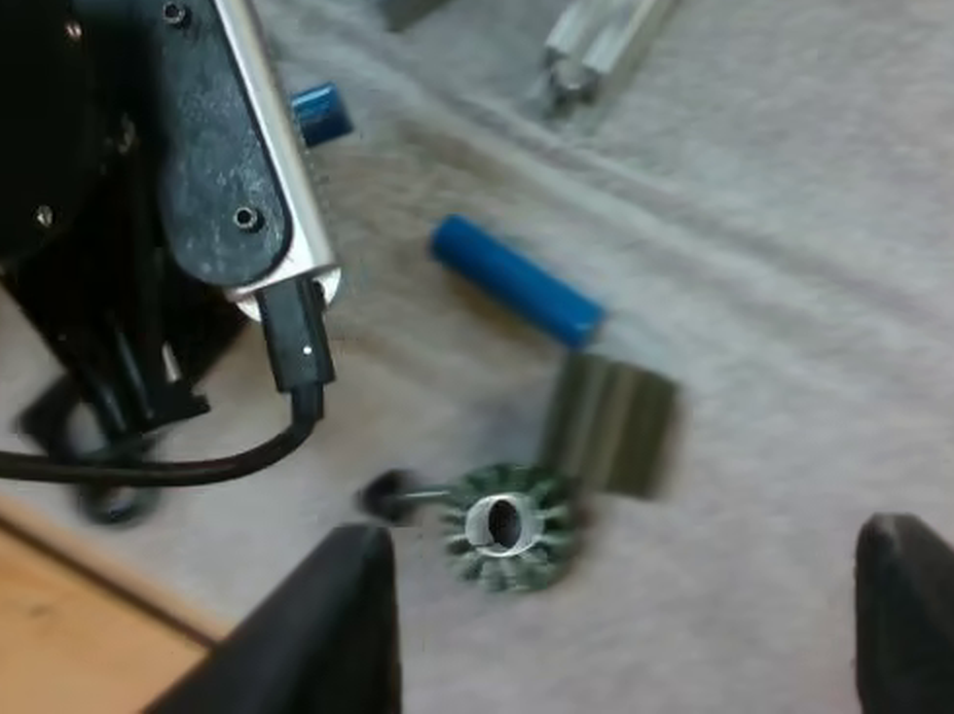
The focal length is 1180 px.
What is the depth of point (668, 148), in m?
0.433
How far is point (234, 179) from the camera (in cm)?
24.7
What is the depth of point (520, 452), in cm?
41.0
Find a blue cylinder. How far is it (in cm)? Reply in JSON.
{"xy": [518, 285], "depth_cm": 41.2}
